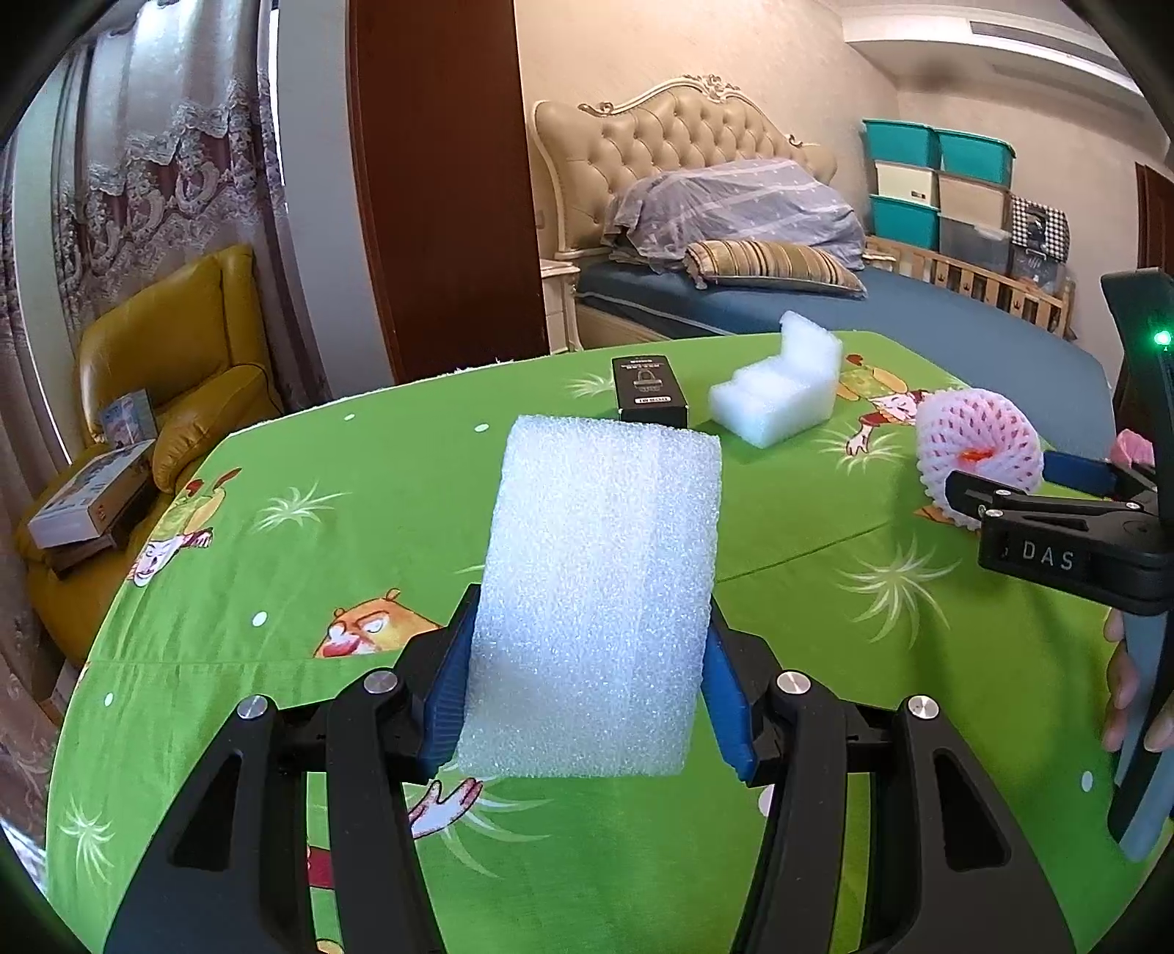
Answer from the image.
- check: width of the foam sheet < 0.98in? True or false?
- False
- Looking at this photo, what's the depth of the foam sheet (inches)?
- 3.8in
